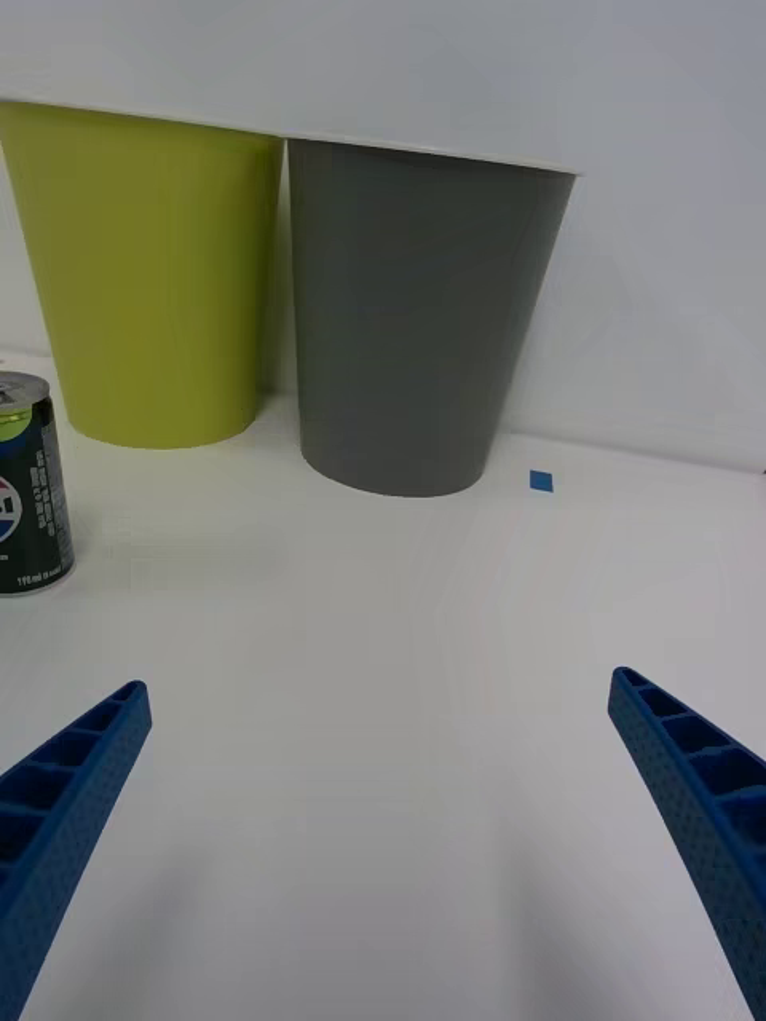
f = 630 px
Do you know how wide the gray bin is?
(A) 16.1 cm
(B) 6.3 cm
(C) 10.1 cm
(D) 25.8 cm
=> (A)
